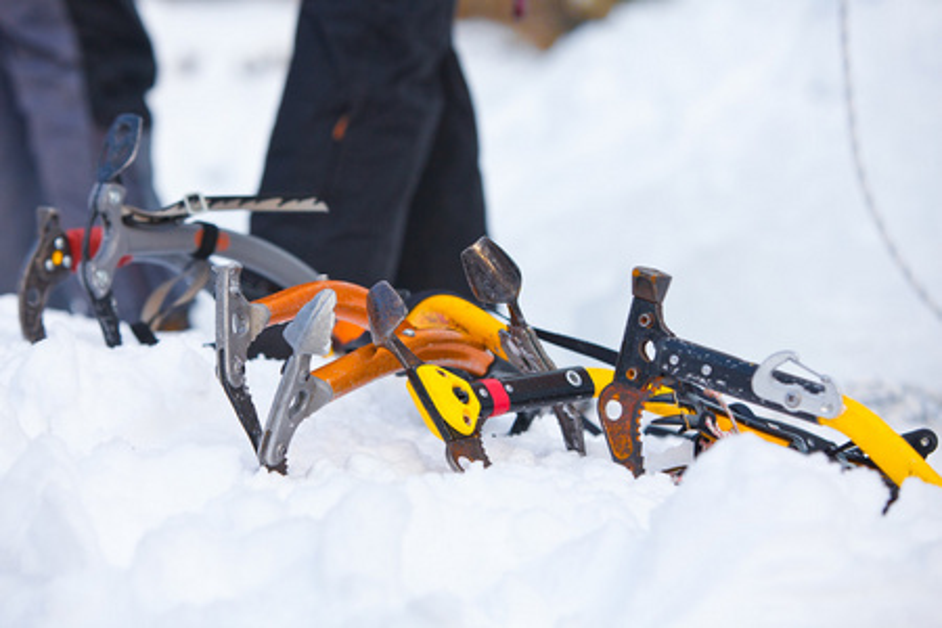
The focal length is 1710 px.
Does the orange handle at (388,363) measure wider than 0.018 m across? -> Yes.
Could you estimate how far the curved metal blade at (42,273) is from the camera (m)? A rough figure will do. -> Around 2.2 m.
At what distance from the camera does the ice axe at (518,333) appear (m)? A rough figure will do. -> Around 1.9 m.
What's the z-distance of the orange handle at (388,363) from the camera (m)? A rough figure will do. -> Around 1.8 m.
